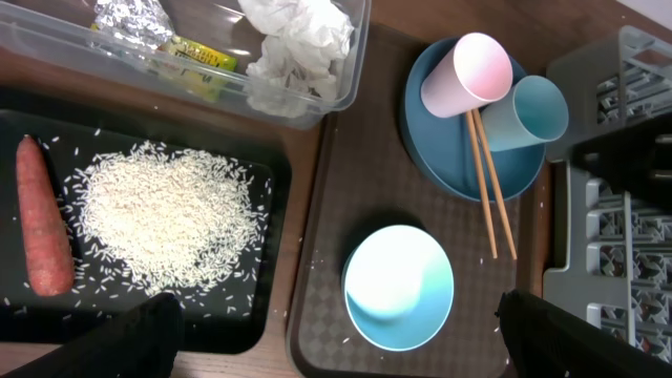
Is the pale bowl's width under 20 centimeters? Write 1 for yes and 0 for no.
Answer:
1
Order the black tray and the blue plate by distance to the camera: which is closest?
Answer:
The black tray
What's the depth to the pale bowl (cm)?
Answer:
37.6 centimeters
